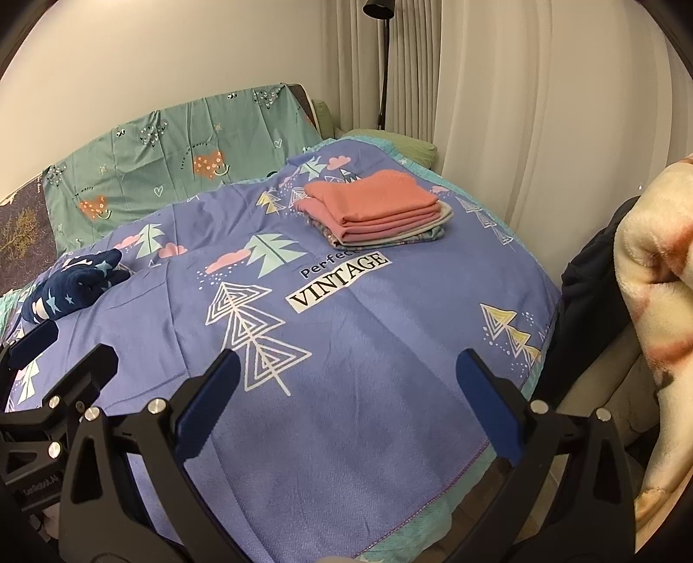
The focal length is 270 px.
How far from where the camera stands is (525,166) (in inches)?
26.14

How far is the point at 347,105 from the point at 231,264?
1.320m

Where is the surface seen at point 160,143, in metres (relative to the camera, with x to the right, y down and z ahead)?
(-0.822, -0.577, 0.853)

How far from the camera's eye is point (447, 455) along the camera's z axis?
0.653ft

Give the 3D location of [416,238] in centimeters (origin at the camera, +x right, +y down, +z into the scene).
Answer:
(11.9, -6.2, 44.9)

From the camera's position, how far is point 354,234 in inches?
15.55

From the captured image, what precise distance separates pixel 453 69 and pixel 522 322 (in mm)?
898

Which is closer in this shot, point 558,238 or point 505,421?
point 505,421

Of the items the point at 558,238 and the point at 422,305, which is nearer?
the point at 422,305

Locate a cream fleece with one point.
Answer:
[654,277]

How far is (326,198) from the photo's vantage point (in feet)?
1.462

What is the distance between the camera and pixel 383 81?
105.0 centimetres

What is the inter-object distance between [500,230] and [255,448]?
0.694 meters

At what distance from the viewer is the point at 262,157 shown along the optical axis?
109.4 centimetres

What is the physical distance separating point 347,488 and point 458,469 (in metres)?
0.104

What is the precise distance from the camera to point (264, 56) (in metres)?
1.055

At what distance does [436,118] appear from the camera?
863 millimetres

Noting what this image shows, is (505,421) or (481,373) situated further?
(481,373)

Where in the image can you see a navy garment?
(72, 286)
